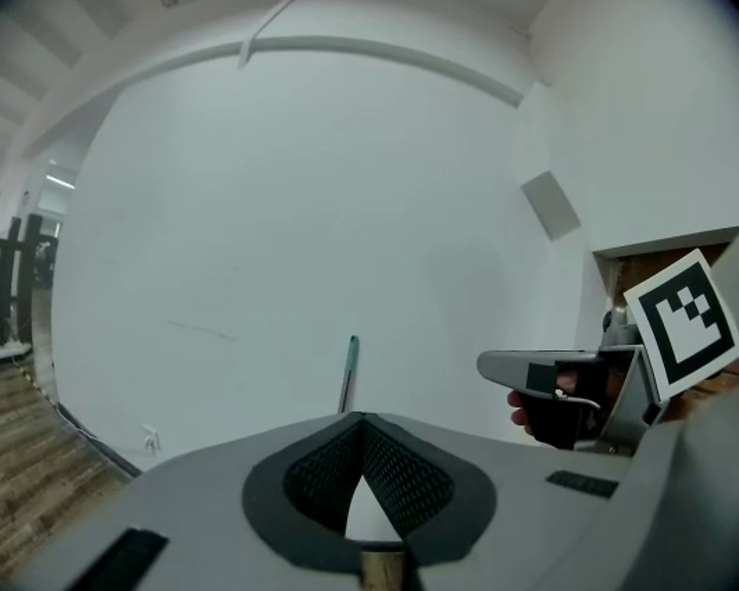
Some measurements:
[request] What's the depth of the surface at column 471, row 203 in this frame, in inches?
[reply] 24.3 inches
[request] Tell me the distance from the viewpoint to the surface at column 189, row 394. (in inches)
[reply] 19.6 inches
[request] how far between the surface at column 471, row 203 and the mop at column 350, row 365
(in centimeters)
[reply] 62.0 centimeters
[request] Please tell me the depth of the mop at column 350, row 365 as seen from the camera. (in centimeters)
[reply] 55.3 centimeters
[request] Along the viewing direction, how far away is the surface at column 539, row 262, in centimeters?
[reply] 64.6 centimeters
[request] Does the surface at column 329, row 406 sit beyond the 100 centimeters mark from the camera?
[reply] No
